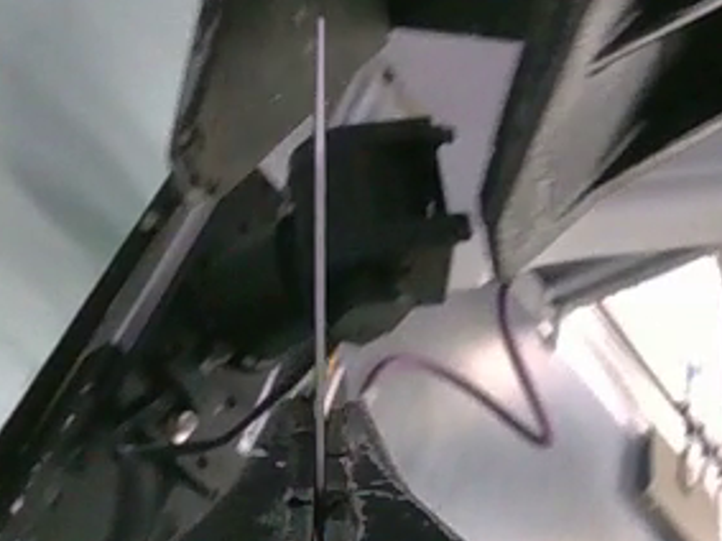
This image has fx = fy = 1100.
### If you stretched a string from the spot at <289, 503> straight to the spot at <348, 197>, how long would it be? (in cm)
37.8cm

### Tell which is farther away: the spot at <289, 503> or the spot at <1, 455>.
the spot at <1, 455>

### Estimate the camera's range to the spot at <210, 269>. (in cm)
55.8cm

